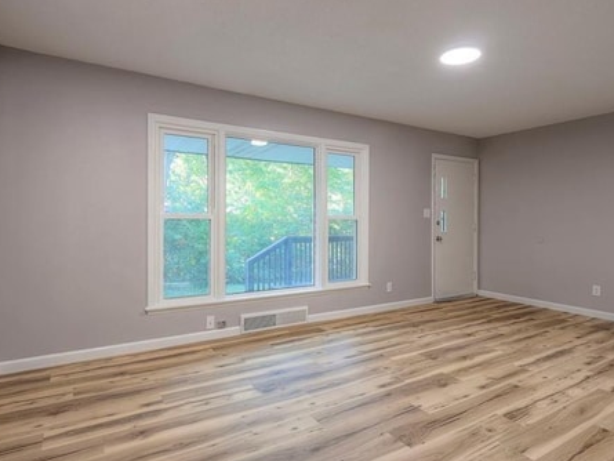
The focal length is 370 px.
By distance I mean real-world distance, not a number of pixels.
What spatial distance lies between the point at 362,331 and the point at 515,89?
2710 mm

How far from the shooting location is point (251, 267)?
3802mm

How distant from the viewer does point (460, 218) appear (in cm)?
550

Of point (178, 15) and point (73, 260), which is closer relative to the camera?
point (178, 15)

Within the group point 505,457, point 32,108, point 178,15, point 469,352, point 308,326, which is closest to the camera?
point 505,457

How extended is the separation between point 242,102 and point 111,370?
2.56m

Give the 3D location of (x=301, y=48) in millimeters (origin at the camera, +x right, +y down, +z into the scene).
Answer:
(-49, -1311, 2661)

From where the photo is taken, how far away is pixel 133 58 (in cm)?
275

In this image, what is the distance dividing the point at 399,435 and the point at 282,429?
24.1 inches

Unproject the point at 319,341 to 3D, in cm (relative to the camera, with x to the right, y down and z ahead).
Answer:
(10, 101, 346)

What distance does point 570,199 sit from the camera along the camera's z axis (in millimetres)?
4742

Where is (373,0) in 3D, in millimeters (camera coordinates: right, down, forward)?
(362, -1283, 2071)

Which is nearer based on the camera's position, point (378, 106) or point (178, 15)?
point (178, 15)

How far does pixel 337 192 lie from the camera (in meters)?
4.38

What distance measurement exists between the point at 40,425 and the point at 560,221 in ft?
18.1

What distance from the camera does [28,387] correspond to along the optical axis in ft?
7.91

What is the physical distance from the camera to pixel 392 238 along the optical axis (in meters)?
4.75

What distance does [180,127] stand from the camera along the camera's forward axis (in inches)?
128

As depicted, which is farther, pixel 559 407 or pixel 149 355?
pixel 149 355

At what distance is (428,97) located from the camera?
148 inches

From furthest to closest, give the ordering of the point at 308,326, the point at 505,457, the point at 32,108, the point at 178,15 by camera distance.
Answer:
the point at 308,326 > the point at 32,108 > the point at 178,15 > the point at 505,457

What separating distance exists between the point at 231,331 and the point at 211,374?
34.3 inches

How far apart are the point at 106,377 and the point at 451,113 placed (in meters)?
4.26
